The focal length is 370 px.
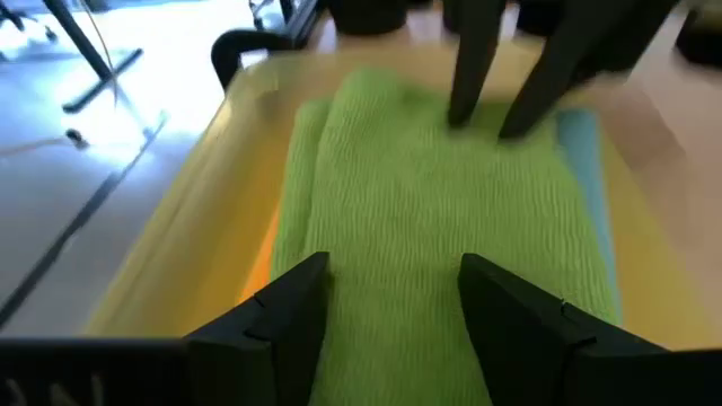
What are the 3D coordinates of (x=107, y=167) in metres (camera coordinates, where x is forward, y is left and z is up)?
(1.814, 1.286, 0.198)

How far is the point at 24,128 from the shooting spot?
2.147 metres

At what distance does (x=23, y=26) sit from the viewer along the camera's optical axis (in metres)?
3.010

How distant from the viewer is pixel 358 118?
0.144 m

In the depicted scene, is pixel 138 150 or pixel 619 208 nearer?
pixel 619 208

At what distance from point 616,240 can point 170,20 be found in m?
3.666

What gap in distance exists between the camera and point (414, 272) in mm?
112

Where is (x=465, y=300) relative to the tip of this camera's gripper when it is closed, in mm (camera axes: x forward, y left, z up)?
(-11, -17, -6)

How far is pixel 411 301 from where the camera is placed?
0.352 ft

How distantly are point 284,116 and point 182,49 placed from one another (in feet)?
9.572

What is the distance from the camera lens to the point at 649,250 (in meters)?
0.184

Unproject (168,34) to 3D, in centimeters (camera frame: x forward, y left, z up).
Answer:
(284.2, 153.7, 135.7)

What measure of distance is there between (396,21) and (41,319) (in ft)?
5.219

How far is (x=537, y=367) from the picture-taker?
6.6cm

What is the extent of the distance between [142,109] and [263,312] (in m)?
2.504

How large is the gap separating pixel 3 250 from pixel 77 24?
59.96 inches

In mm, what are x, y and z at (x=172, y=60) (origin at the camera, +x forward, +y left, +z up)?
(2520, 1338, 1021)

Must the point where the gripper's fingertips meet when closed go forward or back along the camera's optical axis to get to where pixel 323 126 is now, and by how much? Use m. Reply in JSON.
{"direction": "forward", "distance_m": 0.046}

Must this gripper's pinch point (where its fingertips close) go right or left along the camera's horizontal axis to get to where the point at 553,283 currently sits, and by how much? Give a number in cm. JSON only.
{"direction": "right", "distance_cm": 4.6}

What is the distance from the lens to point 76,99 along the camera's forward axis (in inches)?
89.26

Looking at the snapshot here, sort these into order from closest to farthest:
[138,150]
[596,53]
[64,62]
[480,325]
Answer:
[480,325] → [596,53] → [138,150] → [64,62]

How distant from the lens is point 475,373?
97mm

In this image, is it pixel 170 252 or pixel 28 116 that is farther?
pixel 28 116

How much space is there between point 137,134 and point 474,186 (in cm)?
227.3

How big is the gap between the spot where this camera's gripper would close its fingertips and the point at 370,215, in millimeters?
22

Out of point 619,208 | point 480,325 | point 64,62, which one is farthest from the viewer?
point 64,62

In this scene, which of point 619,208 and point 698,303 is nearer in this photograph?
point 698,303
